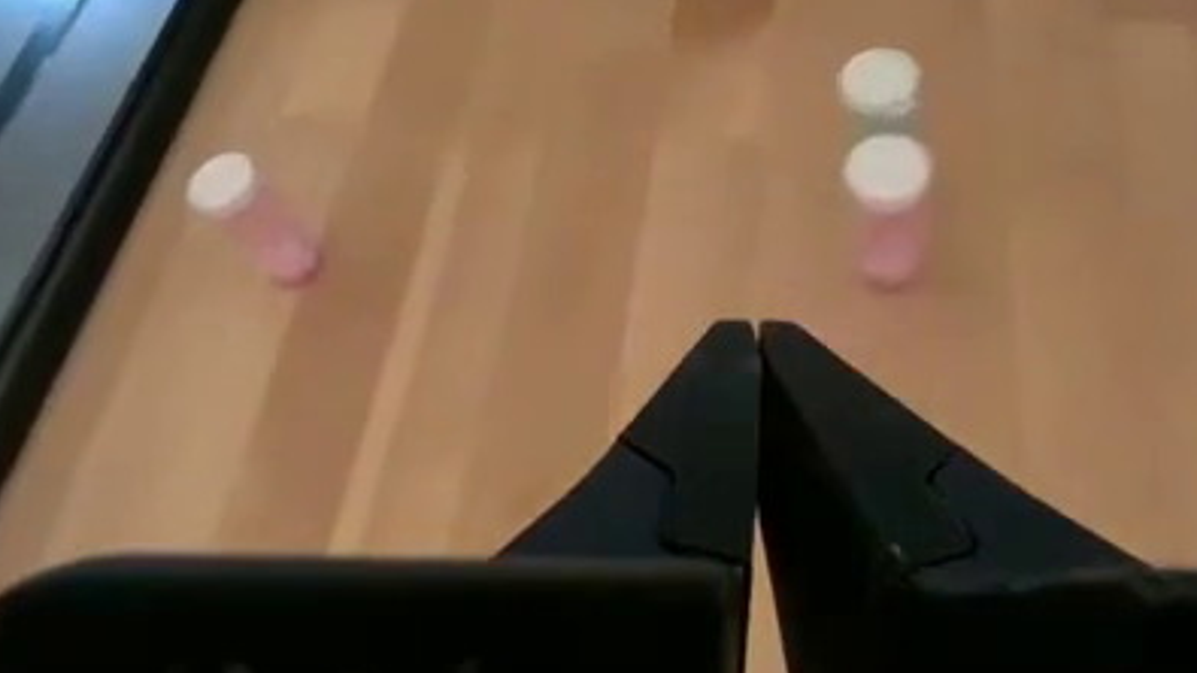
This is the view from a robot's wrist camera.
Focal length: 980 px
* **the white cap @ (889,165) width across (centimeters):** 2.8
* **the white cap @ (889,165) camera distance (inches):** 12.5
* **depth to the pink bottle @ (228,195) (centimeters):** 36.2
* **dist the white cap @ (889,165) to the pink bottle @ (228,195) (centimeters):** 23.8
